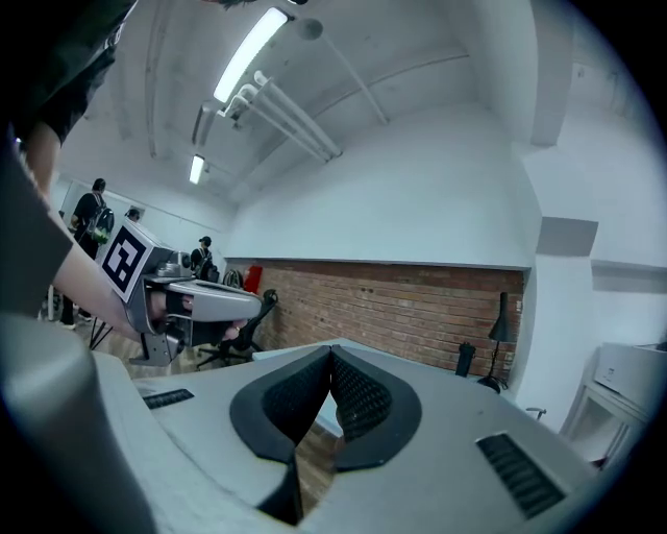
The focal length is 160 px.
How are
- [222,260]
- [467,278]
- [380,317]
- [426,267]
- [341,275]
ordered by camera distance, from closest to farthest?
[467,278] → [426,267] → [380,317] → [341,275] → [222,260]

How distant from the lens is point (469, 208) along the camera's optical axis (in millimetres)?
793

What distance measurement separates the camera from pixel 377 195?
1265mm

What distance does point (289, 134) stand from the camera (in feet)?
5.020

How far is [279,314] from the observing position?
195.0cm

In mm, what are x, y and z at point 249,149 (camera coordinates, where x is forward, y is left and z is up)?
(2223, 1488, 2083)

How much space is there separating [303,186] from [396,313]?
1.988m

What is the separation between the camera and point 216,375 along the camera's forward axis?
0.182 feet

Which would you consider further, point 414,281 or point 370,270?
point 370,270

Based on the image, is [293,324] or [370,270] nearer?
[370,270]

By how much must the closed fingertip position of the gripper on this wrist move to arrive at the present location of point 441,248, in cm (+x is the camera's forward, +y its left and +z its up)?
(76.7, -68.5, 16.6)

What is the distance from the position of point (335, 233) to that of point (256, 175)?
2.676m

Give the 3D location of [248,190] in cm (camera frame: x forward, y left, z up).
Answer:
(345.1, 212.9, 192.1)

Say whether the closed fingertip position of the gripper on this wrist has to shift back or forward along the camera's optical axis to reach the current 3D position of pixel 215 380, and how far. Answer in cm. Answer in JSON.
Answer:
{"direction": "back", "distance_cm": 5.5}

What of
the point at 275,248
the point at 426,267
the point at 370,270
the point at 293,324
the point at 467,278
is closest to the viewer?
the point at 467,278

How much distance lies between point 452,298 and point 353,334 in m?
0.804

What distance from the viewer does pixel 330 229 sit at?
1519mm

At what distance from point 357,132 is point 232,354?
3.235m

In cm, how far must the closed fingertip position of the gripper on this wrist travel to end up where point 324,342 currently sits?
113.7

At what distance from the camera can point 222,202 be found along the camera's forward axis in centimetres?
390.1

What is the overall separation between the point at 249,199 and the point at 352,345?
4209mm

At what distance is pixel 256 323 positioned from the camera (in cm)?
162.8

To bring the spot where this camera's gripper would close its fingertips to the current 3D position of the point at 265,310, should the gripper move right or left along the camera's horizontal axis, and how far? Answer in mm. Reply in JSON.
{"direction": "left", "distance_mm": 758}

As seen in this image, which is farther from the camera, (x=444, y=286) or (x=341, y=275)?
(x=341, y=275)

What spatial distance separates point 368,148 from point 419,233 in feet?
3.911

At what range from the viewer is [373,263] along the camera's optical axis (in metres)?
1.303

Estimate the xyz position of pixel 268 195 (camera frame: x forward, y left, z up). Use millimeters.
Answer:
(2856, 1297, 1422)
